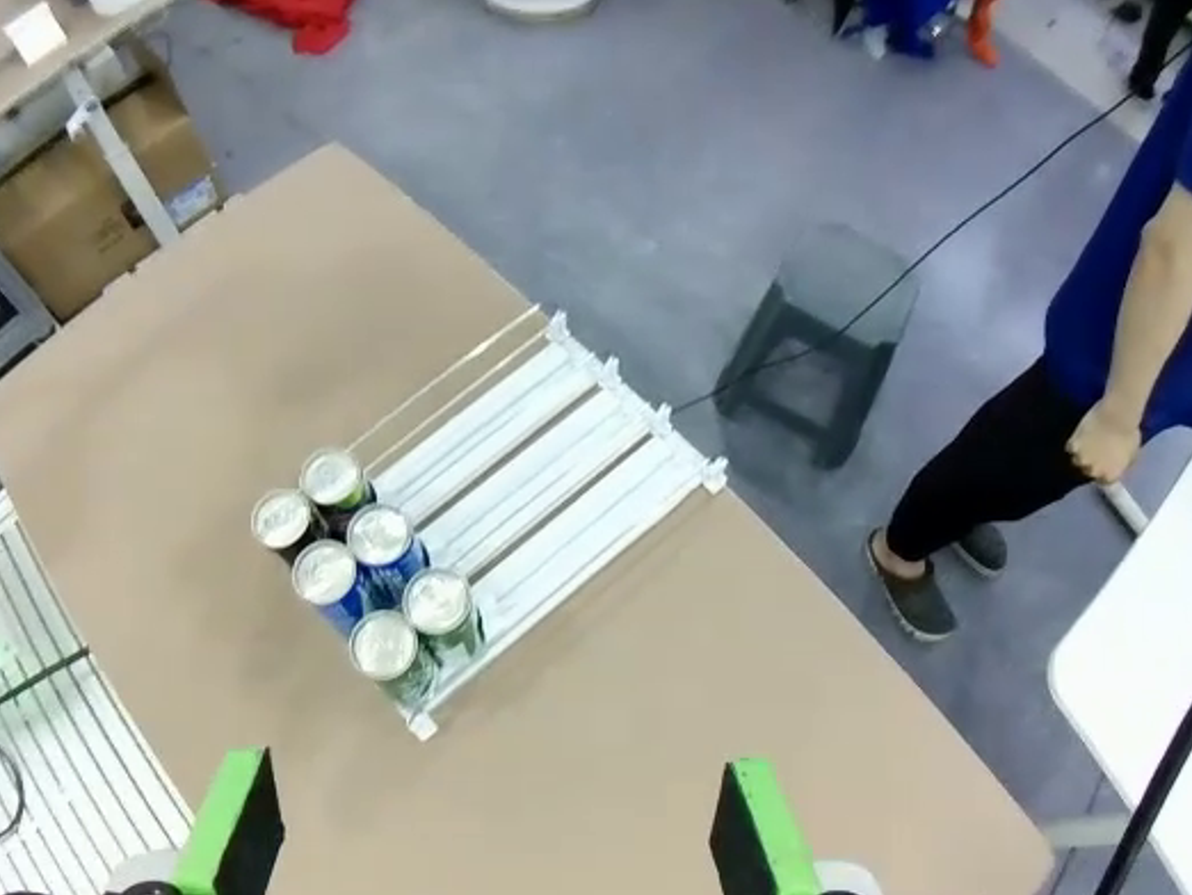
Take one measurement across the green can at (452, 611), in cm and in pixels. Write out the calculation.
True size ≈ 4.8 cm
Endpoints: (417, 629), (474, 601)
Size in pixels = √((474 - 417)² + (629 - 601)²) = 64 px
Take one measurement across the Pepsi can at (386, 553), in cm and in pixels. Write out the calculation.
True size ≈ 5.0 cm
Endpoints: (359, 567), (417, 538)
Size in pixels = √((417 - 359)² + (567 - 538)²) = 65 px
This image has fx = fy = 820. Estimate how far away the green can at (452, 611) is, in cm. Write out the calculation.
Depth = focal length × true size / size in pixels = 820 × 4.8 / 64 = 61.5 cm
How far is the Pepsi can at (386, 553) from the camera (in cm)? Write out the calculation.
Depth = focal length × true size / size in pixels = 820 × 5.0 / 65 = 63.1 cm
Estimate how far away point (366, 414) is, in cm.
84.0
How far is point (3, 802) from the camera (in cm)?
86.2
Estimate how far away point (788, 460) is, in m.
1.75
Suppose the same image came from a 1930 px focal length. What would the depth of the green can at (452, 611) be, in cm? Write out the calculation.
Depth = focal length × true size / size in pixels = 1930 × 4.8 / 64 = 144.8 cm
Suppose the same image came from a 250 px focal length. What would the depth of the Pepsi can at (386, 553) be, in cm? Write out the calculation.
Depth = focal length × true size / size in pixels = 250 × 5.0 / 65 = 19.2 cm
